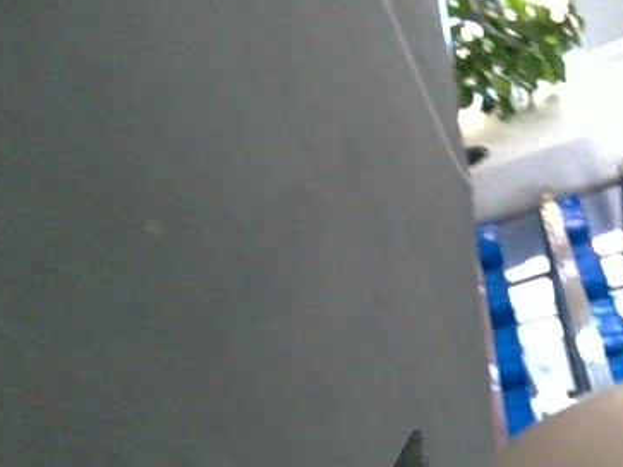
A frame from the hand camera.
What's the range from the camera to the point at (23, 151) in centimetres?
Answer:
26.0
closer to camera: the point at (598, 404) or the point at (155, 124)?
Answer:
point at (598, 404)
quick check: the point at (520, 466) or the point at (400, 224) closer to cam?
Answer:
point at (520, 466)
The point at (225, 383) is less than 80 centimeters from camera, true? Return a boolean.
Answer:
True
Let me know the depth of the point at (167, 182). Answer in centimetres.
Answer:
34.1
